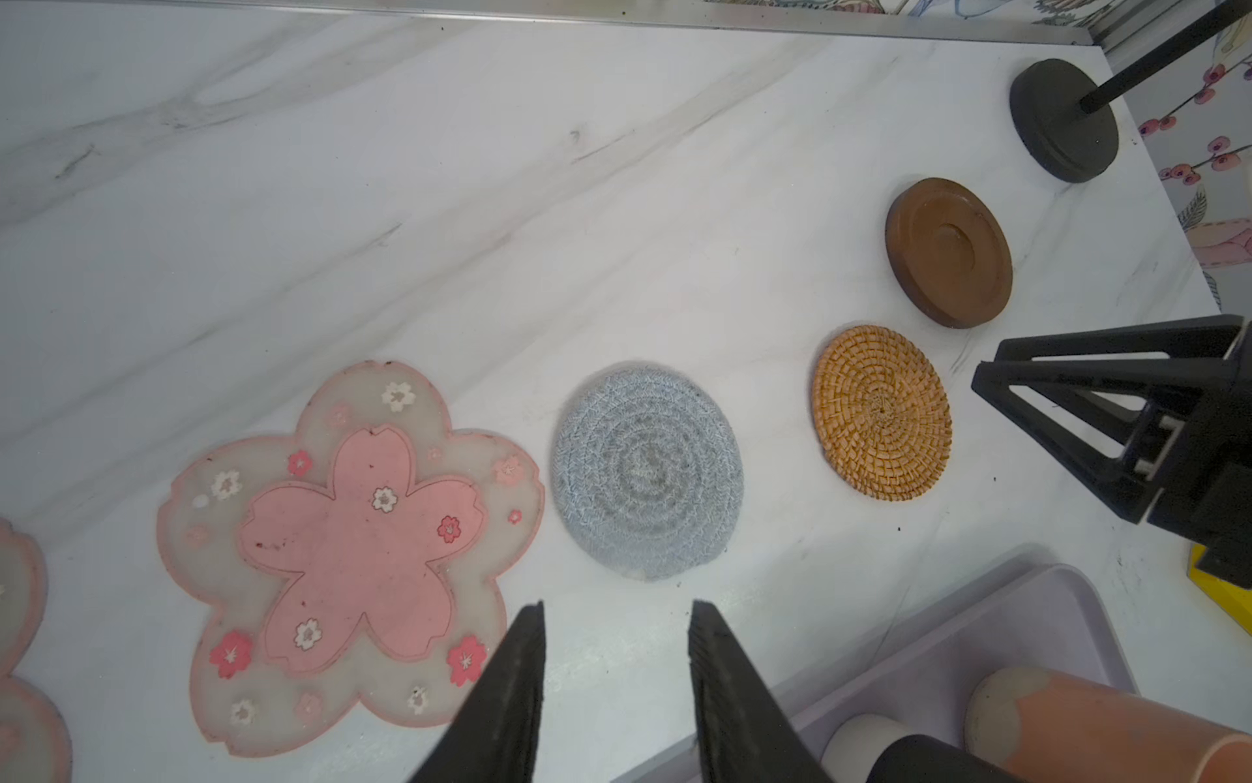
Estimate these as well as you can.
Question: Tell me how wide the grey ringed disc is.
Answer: 10.7 cm.

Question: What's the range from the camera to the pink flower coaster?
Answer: 19.5 cm.

